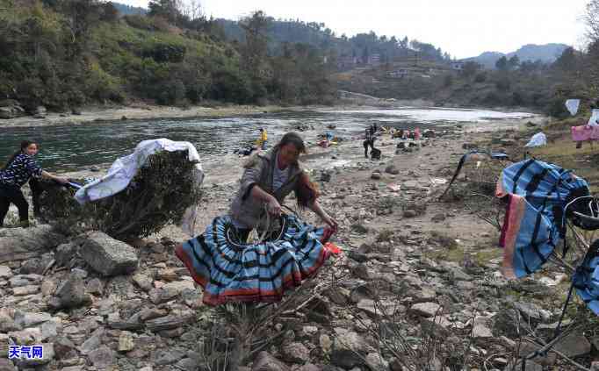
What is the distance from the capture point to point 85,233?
493 cm

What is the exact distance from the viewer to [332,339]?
3.39 metres

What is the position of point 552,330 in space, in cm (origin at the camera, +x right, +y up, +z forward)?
(214, -123, 340)

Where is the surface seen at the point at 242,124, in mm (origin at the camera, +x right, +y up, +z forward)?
(-5117, 5474, 36281)

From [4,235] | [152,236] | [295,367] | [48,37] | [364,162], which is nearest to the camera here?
[295,367]

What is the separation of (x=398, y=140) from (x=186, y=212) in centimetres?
2332

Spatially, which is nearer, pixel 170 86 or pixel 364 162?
pixel 364 162

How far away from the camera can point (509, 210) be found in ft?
8.51

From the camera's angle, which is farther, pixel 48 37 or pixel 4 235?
pixel 48 37

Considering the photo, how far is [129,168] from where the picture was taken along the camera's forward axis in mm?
5109

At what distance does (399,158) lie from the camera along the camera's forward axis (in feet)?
60.5

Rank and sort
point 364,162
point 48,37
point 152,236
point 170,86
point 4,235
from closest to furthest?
point 4,235
point 152,236
point 364,162
point 48,37
point 170,86

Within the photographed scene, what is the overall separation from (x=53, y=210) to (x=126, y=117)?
3490cm

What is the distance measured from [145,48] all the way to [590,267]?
6476 cm

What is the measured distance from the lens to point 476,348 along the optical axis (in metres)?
3.30

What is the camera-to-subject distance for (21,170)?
6.04 metres

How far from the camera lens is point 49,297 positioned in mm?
3865

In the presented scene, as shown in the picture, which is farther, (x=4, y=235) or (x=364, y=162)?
(x=364, y=162)

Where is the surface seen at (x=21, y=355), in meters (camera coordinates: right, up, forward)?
(-1.97, -1.21, 2.85)

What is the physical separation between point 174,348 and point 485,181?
7.14m

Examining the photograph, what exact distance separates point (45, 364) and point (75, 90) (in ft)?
132

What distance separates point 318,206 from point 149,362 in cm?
177

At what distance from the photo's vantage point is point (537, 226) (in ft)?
8.29
